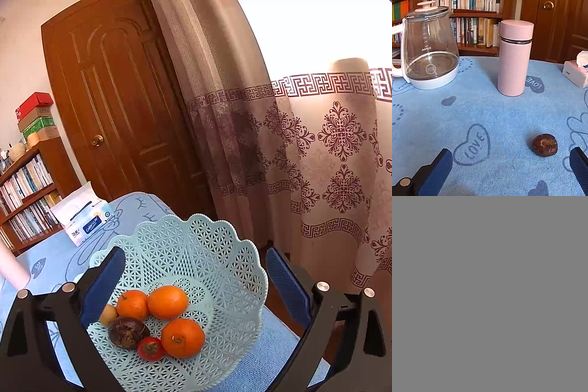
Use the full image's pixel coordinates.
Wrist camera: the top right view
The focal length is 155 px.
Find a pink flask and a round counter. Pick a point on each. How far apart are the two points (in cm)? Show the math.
Pink flask: pixel (514, 57), depth ≈ 29.0 cm
Round counter: pixel (487, 106), depth ≈ 31.0 cm
Offset across the image ≈ 11.0 cm
Depth offset = 31.0 - 29.0 = 2.0 cm
Distance = sqrt(offset across the image^2 + depth offset^2) = sqrt(11.0^2 + 2.0^2) = 11.2 cm
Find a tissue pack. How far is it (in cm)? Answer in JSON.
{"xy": [584, 72], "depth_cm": 38.9}
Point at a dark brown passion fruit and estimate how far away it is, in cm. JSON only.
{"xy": [545, 144], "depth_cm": 23.1}
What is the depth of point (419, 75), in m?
0.303
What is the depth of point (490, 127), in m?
0.270
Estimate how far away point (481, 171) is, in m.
0.206
